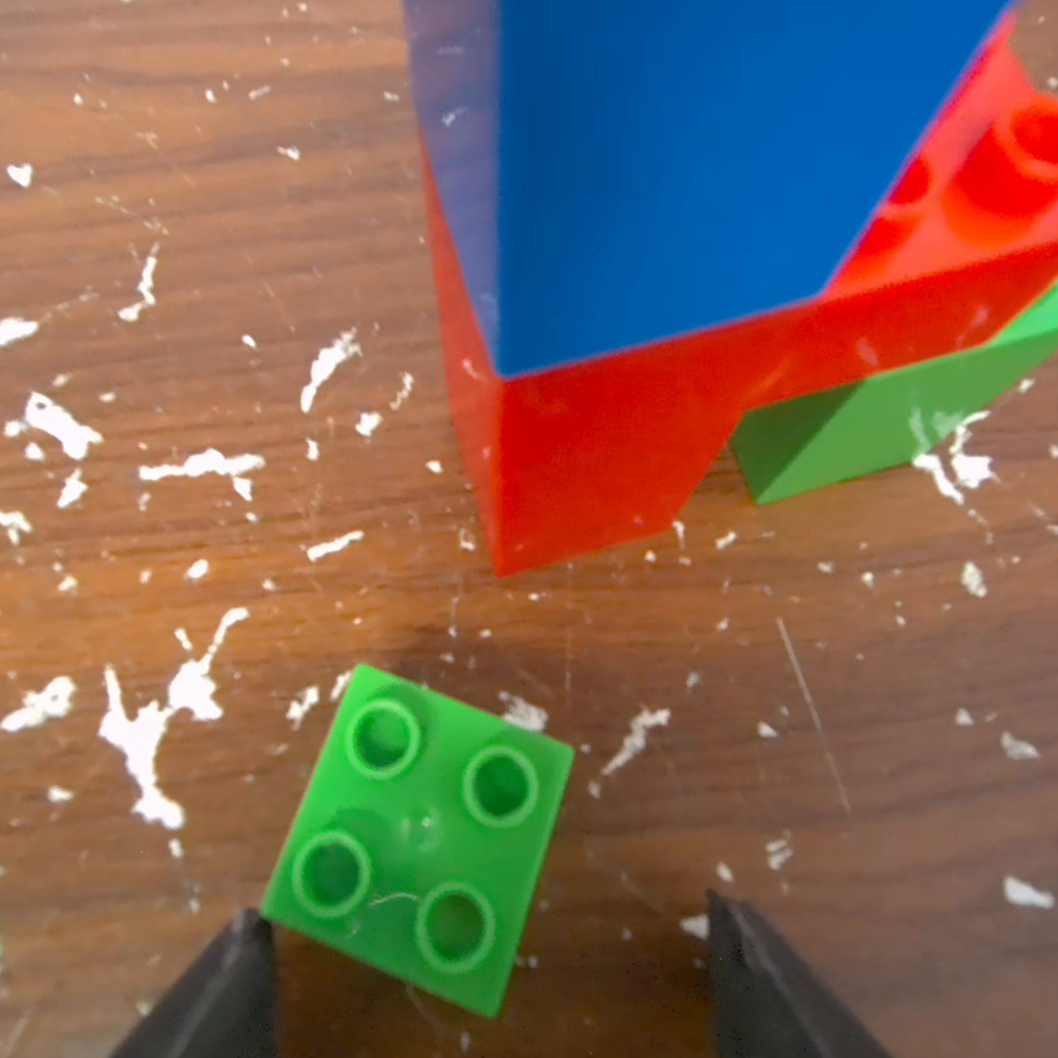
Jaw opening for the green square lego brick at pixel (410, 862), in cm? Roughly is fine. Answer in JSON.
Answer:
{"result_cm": 3}
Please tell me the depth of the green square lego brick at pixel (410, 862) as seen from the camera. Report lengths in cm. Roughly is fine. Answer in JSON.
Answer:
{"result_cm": 8}
